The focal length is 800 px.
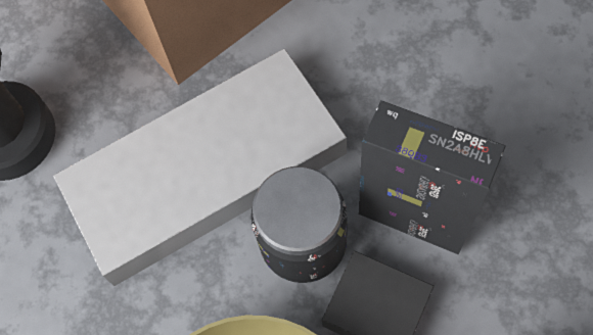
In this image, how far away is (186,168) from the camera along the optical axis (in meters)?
0.71

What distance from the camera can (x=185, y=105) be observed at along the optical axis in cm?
73.6

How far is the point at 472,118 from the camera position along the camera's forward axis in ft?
2.48

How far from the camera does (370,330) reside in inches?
25.85

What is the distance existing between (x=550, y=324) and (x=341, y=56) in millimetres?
311

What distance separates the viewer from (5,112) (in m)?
0.70

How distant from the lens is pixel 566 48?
77.9 centimetres

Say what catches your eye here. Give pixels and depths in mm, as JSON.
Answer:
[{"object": "jar", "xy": [300, 224], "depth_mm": 627}, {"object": "box", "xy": [424, 176], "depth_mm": 585}]

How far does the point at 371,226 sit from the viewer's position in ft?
2.37

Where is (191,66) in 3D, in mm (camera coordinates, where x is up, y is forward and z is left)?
(99, 780, 103)

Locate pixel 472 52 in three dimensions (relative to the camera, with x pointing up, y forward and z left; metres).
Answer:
(0.111, 0.783, -0.170)

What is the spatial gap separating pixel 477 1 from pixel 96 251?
443 millimetres

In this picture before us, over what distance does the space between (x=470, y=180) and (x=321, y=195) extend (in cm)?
12.6

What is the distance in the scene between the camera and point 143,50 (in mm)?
806
